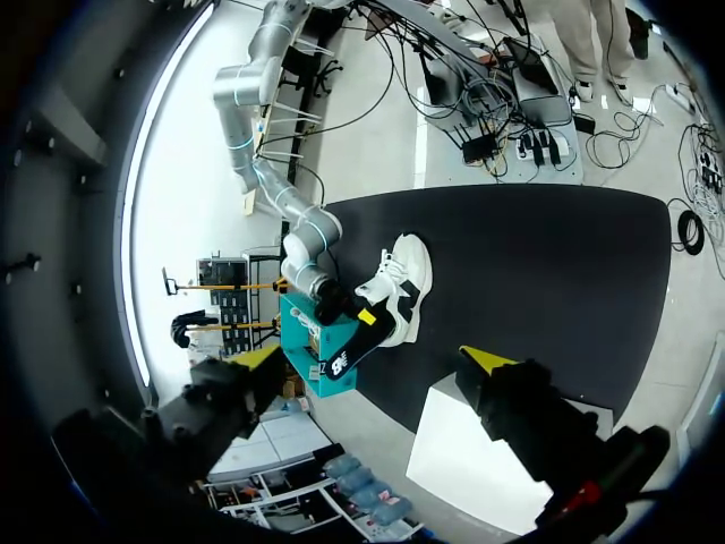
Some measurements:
Input: From the camera's point of view, how much farther is the point at x=351, y=312 than the point at x=462, y=342? Measure in m.
Output: Around 0.14 metres deeper.
Input: Estimate how far from the lens the point at x=338, y=464 is. Measure in m.
Output: Looks like 2.03 metres.
Input: Work out whether the point at x=370, y=413 or the point at x=193, y=337 is the more distant one.
Output: The point at x=193, y=337 is deeper.
Input: the camera and the point at x=295, y=345 less than 2 metres apart?
Output: Yes
Input: need distance the point at x=370, y=413 to the point at x=295, y=345
Measure in m.
Output: Just about 1.42 metres.
Input: Is the point at x=324, y=445 less than 4.7 metres away from where the picture was taken?
Output: Yes
